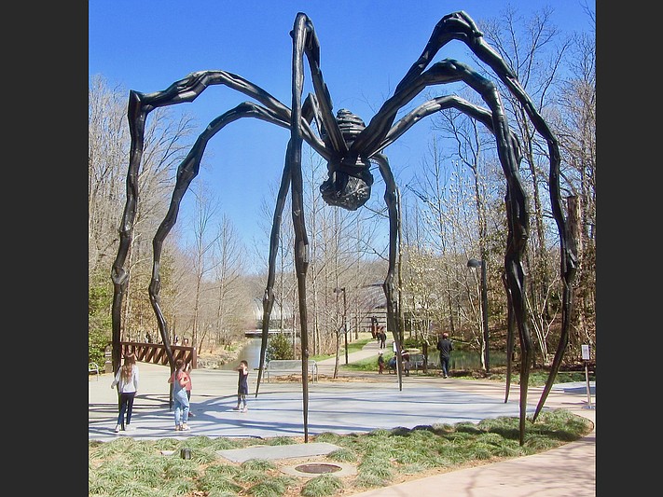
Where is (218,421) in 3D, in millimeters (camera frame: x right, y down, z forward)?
(-1487, 2287, 7887)

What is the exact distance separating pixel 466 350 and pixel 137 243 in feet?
50.3

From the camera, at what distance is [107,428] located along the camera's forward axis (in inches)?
290

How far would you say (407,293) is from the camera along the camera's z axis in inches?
1076

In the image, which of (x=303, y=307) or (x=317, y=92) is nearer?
(x=303, y=307)

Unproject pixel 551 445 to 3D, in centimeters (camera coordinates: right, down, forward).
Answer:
(230, 206, 619)

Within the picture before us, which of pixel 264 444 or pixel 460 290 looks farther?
pixel 460 290

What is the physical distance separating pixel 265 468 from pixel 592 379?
11670 mm

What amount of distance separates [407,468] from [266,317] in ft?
7.72

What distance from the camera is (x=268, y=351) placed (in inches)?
801

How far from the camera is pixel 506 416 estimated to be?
782 cm

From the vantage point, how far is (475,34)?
5.61m

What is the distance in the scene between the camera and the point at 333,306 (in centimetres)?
2055

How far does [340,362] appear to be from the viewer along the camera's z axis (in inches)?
978

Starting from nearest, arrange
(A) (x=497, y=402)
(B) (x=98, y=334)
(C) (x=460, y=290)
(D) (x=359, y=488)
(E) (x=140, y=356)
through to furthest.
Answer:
1. (D) (x=359, y=488)
2. (A) (x=497, y=402)
3. (E) (x=140, y=356)
4. (B) (x=98, y=334)
5. (C) (x=460, y=290)

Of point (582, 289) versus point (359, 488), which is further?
point (582, 289)

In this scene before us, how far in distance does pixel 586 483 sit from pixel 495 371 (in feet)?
40.2

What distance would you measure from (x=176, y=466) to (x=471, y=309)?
19.4 m

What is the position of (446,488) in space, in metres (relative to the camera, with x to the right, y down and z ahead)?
(0.89, 1.86, 4.62)

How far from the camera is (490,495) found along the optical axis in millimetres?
4382

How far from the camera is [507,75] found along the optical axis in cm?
542

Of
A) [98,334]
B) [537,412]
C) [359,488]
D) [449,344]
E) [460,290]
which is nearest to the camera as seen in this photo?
[359,488]

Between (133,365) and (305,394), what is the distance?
311 cm
